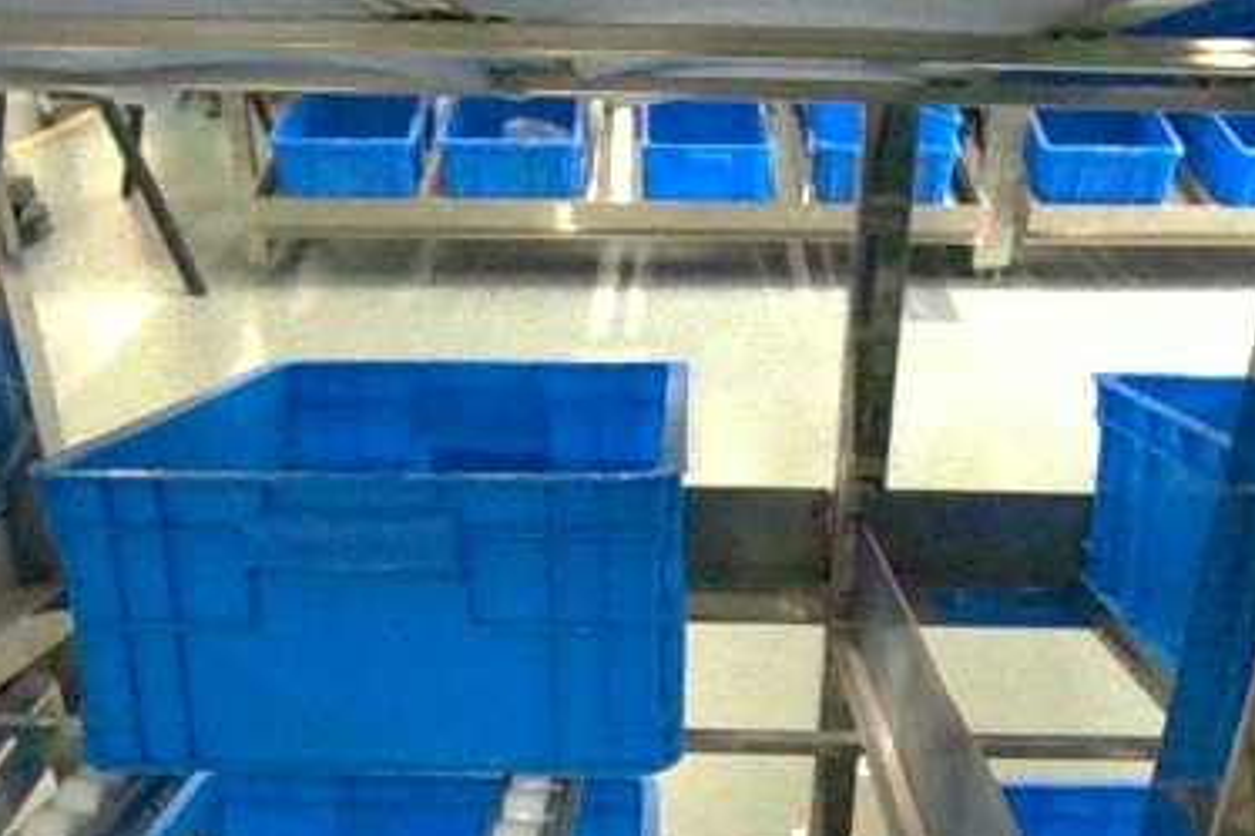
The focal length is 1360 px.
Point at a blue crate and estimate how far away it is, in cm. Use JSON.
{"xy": [347, 569], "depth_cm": 66.5}
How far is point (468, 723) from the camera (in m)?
0.699
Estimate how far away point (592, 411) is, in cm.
107.3
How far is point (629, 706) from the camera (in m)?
0.702
